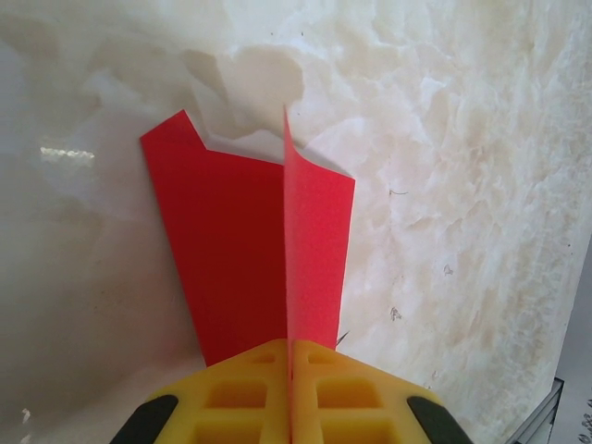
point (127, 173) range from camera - 8.4 cm
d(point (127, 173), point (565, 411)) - 76.1 cm
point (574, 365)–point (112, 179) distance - 72.5 cm
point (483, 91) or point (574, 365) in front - point (483, 91)
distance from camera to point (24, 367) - 7.8 cm
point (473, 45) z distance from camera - 17.9 cm
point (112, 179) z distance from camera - 8.2 cm
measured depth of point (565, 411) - 58.2 cm
